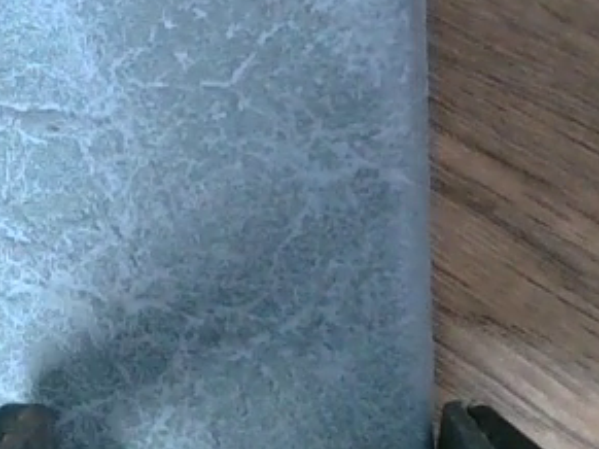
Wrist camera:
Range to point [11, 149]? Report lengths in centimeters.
Around 8.7cm

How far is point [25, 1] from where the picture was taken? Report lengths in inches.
Around 3.3in

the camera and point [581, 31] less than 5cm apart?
No

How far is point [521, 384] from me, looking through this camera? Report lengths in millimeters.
Around 118mm

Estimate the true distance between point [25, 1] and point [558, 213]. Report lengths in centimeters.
Around 7.4cm

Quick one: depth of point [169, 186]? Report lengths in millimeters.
Around 84mm

